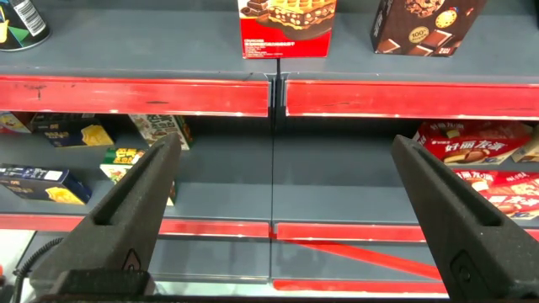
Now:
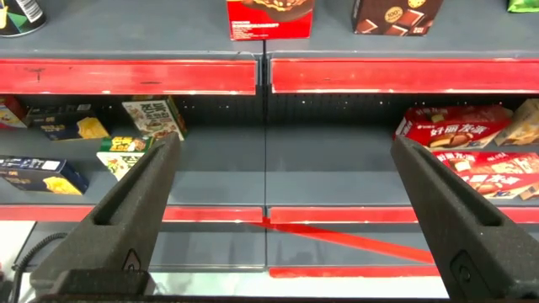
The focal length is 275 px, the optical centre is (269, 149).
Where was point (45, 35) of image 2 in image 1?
[47, 50]
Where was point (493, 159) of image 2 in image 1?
[513, 179]
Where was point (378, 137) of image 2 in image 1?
[390, 151]
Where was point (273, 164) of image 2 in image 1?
[280, 177]
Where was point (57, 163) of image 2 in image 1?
[60, 174]
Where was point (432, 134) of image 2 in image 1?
[447, 149]
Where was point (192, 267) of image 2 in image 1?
[193, 276]
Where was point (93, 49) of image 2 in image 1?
[97, 66]
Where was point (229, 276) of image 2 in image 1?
[232, 287]
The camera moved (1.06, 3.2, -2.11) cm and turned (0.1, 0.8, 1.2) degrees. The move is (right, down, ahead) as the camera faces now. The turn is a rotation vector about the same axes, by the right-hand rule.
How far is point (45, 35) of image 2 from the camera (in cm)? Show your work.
Match in image 1: (47, 50)
Lens distortion: small
Corrected for the turn = (47, 50) rotated by (-0.1, -0.8, -1.2) degrees = (39, 54)
Shift in y = 54 − 35 = 19 px
Pixels from centre = 54 − 149 = -95 px
Depth = (focal length × move down − pixels from centre × move ahead) ÷ shift = (275 × 3.2 − (-95) × (-2.11)) ÷ 19 = (880 − 200.45) ÷ 19 = 679.55 ÷ 19 = 35.8 cm
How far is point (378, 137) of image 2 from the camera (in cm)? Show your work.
Match in image 1: (390, 151)
Lens distortion: small
Corrected for the turn = (390, 151) rotated by (-0.1, -0.8, -1.2) degrees = (385, 149)
Shift in y = 149 − 137 = 12 px
Pixels from centre = 149 − 149 = 0 px
Depth = (focal length × move down − pixels from centre × move ahead) ÷ shift = (275 × 3.2 − 0 × (-2.11)) ÷ 12 = (880 − 0) ÷ 12 = 880 ÷ 12 = 73.3 cm
